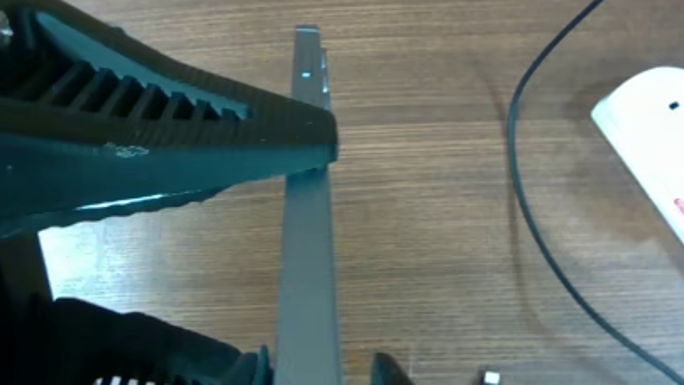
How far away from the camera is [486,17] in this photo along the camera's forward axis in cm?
39.6

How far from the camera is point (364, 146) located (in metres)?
0.37

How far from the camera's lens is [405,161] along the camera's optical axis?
1.202 ft

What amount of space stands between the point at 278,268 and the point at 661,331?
0.778 ft

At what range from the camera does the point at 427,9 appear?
397mm

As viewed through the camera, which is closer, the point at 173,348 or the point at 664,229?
the point at 173,348

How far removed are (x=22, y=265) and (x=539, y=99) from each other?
13.24 inches

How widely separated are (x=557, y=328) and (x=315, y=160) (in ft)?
0.96

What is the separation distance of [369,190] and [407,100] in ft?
0.23

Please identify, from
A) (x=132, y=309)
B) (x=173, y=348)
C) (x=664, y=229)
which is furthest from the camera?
(x=664, y=229)

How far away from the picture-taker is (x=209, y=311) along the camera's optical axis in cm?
33.7

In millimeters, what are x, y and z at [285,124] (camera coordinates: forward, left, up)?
(100, 10, 12)

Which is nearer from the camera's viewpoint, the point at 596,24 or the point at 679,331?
the point at 679,331

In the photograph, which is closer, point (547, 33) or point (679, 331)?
point (679, 331)

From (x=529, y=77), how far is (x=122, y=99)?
1.105 ft

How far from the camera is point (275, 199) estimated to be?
358mm

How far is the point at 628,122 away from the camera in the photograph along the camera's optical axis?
0.35 m

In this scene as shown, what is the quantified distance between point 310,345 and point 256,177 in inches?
1.23

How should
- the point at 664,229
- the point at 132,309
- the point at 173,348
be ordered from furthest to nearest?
the point at 664,229 > the point at 132,309 > the point at 173,348

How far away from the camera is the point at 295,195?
9.9 centimetres

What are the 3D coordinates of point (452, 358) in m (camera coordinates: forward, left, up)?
(0.336, -0.066, -0.099)

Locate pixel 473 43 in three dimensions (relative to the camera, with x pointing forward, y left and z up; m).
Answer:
(0.391, -0.093, 0.106)

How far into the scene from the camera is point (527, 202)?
0.36m
